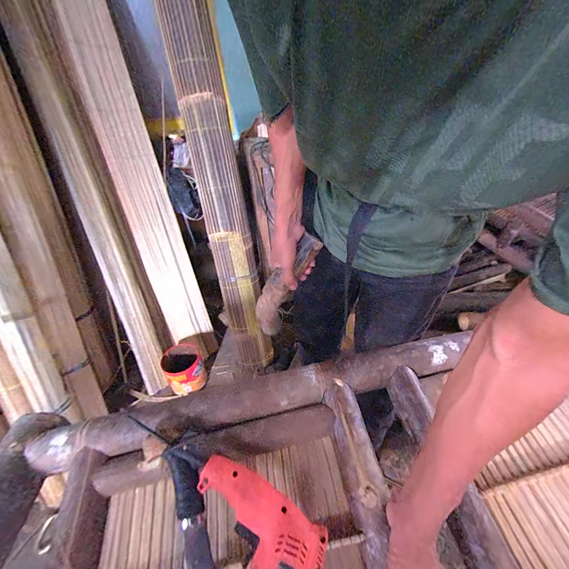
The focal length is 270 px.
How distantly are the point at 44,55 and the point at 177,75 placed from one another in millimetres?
482

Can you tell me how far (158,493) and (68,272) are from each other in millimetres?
914

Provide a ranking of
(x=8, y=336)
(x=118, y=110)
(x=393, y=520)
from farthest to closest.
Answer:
(x=118, y=110), (x=8, y=336), (x=393, y=520)

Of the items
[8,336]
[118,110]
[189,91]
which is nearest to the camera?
[8,336]

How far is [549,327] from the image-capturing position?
0.222 m

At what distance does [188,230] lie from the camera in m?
1.236

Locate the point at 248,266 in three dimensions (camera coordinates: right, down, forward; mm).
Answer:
(-140, -71, 1052)

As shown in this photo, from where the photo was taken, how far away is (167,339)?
1193 mm

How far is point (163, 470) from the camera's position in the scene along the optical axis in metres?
0.414

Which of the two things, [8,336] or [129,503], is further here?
[8,336]

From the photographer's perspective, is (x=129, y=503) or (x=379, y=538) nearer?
(x=379, y=538)

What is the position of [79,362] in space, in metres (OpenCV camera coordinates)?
(-0.706, 0.269, 0.943)

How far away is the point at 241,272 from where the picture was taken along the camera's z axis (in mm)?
1044

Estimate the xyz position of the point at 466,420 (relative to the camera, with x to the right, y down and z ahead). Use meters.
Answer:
(0.180, 0.135, 0.270)

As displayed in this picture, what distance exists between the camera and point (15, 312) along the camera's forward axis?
2.503 feet

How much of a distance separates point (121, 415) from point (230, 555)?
0.258 m

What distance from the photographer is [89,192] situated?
1027 mm

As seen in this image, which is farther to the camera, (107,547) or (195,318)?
(195,318)

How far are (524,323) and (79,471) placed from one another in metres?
0.594

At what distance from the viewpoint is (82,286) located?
1.055m

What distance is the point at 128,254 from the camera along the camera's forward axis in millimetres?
1096

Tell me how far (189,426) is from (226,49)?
1530 mm

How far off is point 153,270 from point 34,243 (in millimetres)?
387
